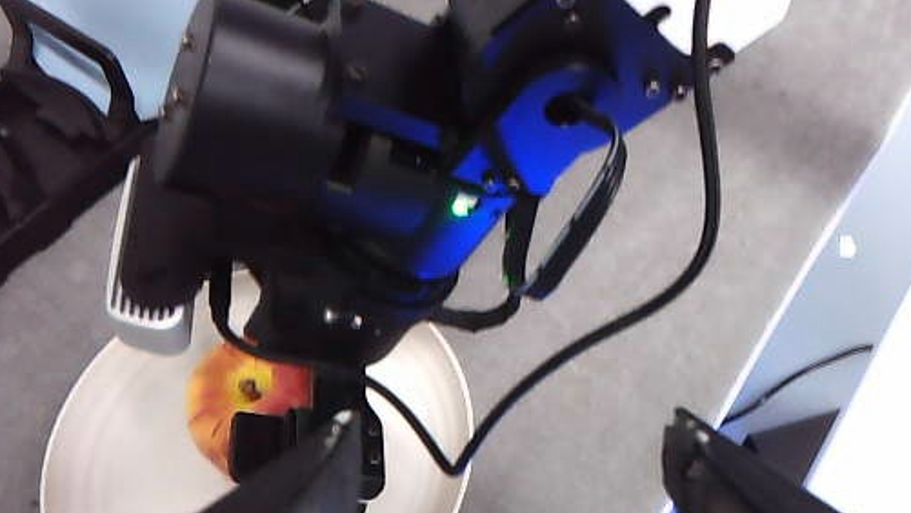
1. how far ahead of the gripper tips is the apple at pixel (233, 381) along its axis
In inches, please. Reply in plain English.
Only counting the approach direction, the apple at pixel (233, 381) is forward of the fingertip plane by 9 inches.
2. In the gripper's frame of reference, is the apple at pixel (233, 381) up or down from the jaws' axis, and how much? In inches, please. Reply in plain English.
The up/down move of the end effector in its own frame that lines it up with the apple at pixel (233, 381) is 4 inches down.
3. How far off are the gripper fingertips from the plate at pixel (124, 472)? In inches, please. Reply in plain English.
The plate at pixel (124, 472) is located 14 inches from the end effector's fingertips.
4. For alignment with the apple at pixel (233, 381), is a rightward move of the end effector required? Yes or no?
No
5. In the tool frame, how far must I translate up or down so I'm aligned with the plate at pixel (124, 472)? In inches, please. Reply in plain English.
The up/down offset of the plate at pixel (124, 472) from the tool axis, in the end effector's frame, is 6 inches down.
